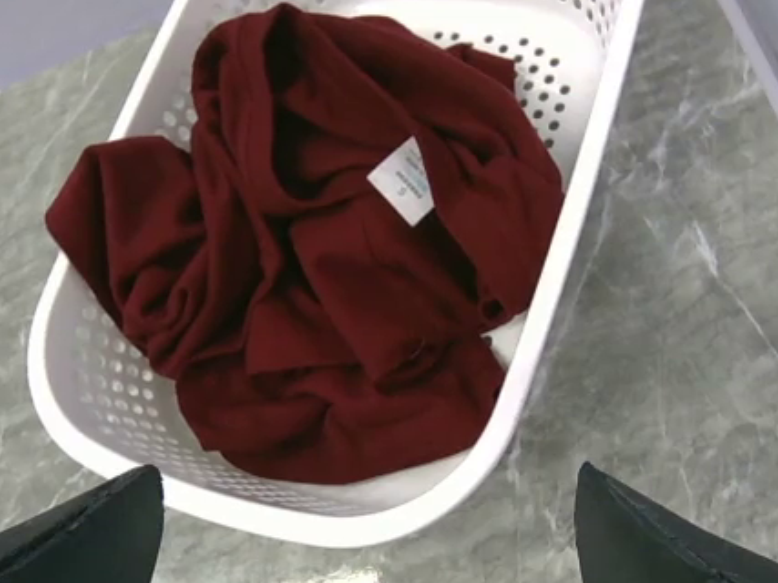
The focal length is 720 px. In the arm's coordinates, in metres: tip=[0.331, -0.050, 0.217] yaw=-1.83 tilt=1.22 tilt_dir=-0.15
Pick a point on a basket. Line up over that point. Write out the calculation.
Basket: pixel (563, 20)
Where the gripper would land: (503, 574)
Offset right in the picture ≈ 0.050 m
Offset up in the picture ≈ 0.310 m
Picture right, in the arm's axes = (cos(yaw), sin(yaw)) = (cos(-1.83), sin(-1.83)) = (-0.256, -0.967)
Picture up, in the arm's axes = (-sin(yaw), cos(yaw)) = (0.967, -0.256)
Move = offset right · picture right + offset up · picture up = 0.050 · (-0.256, -0.967) + 0.310 · (0.967, -0.256) = (0.287, -0.128) m
Target = tip + move = (0.331, -0.050) + (0.287, -0.128) = (0.618, -0.178) m
Distance to move = √(0.287² + (-0.128)²) = 0.314 m
Lined up already (within 0.02 m)? 0.314 ≥ 0.02, so no
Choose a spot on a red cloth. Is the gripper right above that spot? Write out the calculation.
Red cloth: pixel (312, 321)
Where the gripper would land: (503, 574)
Offset right in the picture ≈ -0.080 m
Offset up in the picture ≈ 0.117 m
Picture right, in the arm's axes = (cos(yaw), sin(yaw)) = (cos(-1.83), sin(-1.83)) = (-0.256, -0.967)
Picture up, in the arm's axes = (-sin(yaw), cos(yaw)) = (0.967, -0.256)
Move = offset right · picture right + offset up · picture up = -0.080 · (-0.256, -0.967) + 0.117 · (0.967, -0.256) = (0.134, 0.047) m
Target = tip + move = (0.331, -0.050) + (0.134, 0.047) = (0.465, -0.003) m
Distance to move = √(0.134² + 0.047²) = 0.142 m
Lined up (within 0.02 m)? 0.142 ≥ 0.02, so no
